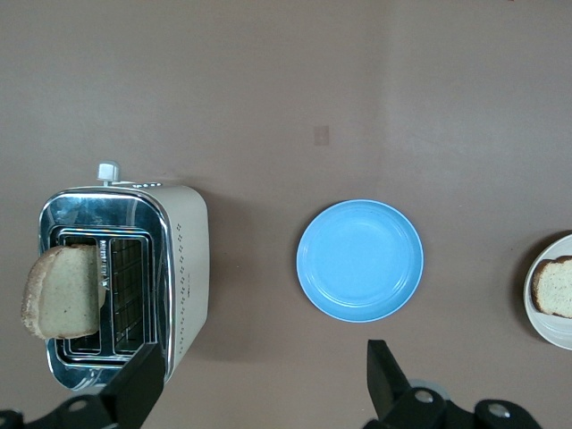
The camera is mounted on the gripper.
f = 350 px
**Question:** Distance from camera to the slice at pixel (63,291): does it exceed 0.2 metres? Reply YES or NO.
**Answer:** YES

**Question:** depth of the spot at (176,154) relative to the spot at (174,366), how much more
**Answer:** 0.130 metres

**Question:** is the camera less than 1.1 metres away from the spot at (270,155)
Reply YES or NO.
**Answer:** YES

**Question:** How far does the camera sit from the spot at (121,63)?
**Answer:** 0.533 metres

